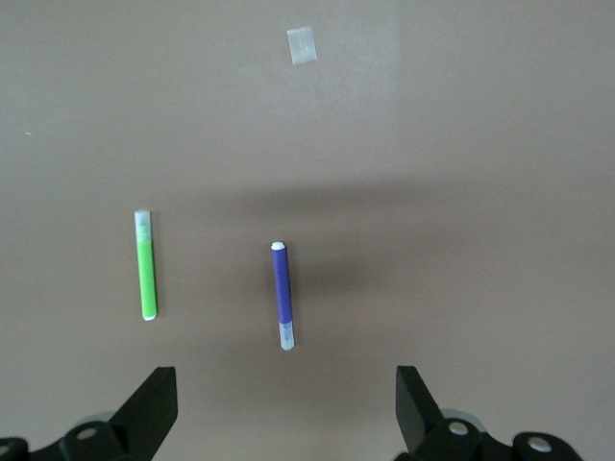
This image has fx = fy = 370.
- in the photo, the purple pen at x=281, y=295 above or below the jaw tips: above
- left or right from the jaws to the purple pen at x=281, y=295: left
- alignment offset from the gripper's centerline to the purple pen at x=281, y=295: left 24 mm, down 29 mm
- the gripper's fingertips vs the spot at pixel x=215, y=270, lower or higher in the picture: lower
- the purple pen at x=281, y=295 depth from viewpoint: 424 mm
